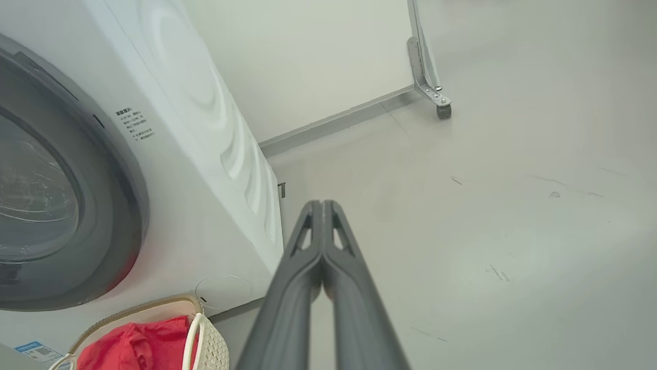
### Which one is less deep in the scene, the spot at pixel (410, 27) or the spot at pixel (268, 260)?
Should be the spot at pixel (268, 260).

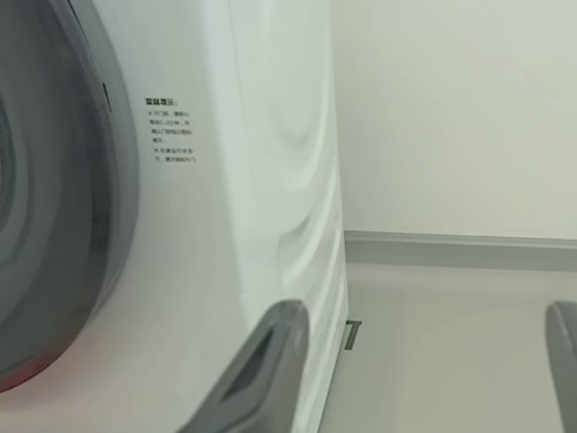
### Which one is less deep in the scene, the spot at pixel (524, 323) or the spot at pixel (82, 127)?
Should be the spot at pixel (82, 127).

